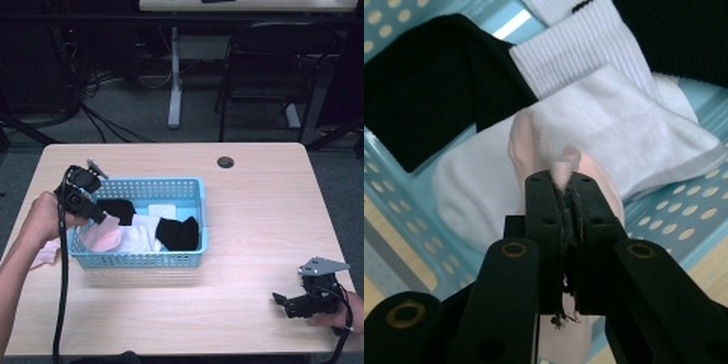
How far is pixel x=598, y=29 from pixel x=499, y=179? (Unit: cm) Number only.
11.0
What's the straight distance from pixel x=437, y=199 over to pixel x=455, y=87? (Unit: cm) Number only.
7.4
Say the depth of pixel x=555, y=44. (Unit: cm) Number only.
20.6
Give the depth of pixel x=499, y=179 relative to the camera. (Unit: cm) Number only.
20.4
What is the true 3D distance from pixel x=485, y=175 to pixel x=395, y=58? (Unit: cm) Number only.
9.7
